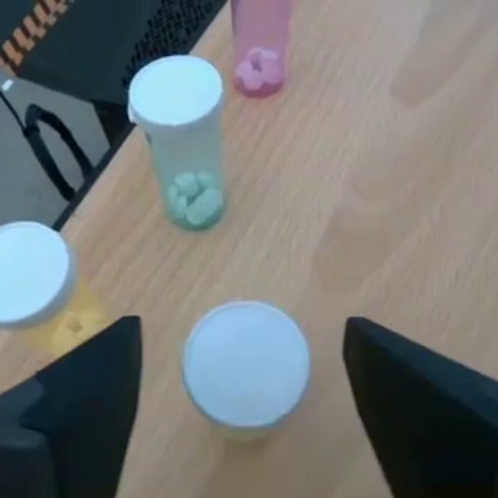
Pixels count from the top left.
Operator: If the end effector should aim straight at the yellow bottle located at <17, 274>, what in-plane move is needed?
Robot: Left by 5.3 cm and up by 1.6 cm
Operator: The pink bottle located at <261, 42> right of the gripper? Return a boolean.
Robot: True
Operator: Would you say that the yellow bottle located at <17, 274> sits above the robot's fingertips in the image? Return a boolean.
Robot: True
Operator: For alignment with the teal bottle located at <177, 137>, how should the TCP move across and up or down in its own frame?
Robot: Left by 1.7 cm and up by 4.4 cm
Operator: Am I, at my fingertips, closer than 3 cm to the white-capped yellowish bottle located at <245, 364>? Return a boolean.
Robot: True
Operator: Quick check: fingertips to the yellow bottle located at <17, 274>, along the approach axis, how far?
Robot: 0.5 cm
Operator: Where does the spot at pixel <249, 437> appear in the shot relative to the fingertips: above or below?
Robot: Below
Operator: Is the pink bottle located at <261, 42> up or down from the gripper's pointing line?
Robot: Up
